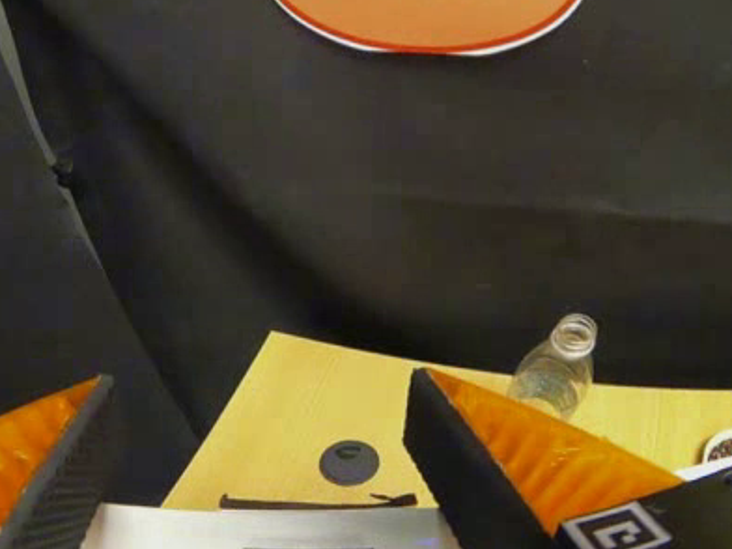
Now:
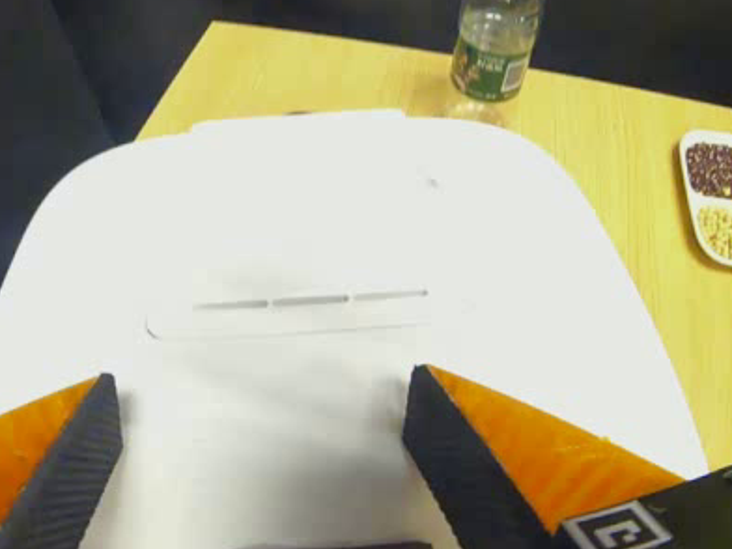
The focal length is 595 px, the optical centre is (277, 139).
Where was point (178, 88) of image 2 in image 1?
[244, 392]
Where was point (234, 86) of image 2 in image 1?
[297, 395]
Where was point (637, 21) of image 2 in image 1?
[697, 318]
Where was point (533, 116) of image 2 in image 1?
hidden
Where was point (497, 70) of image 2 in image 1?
hidden
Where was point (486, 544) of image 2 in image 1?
on the gripper
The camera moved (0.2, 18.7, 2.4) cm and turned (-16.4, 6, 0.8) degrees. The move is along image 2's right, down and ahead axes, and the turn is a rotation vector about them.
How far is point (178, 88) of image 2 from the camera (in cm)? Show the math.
Same point in image 1: (244, 392)
Lens distortion: too large to triangulate
Depth by eye ≈ 53.3 cm
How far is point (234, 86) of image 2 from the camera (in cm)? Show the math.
Same point in image 1: (297, 395)
Lens distortion: too large to triangulate
Depth by eye ≈ 52.8 cm
